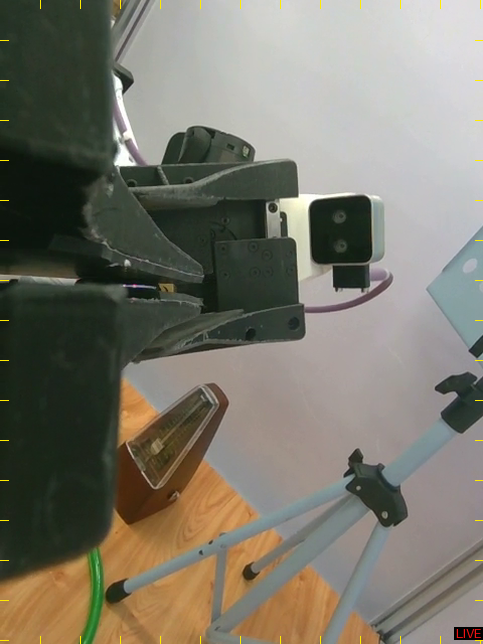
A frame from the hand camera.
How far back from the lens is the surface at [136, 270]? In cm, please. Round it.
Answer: about 9 centimetres
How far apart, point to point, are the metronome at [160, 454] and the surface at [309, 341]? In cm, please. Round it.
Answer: about 30 centimetres
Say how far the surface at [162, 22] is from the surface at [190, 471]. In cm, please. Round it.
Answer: about 75 centimetres
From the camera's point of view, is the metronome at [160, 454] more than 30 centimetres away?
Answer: yes
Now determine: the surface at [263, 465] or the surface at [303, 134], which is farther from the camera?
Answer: the surface at [263, 465]
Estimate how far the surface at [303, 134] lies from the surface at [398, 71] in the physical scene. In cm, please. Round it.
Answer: about 16 centimetres
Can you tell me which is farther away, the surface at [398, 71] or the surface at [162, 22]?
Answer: the surface at [162, 22]
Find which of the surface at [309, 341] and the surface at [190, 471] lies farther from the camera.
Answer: the surface at [309, 341]
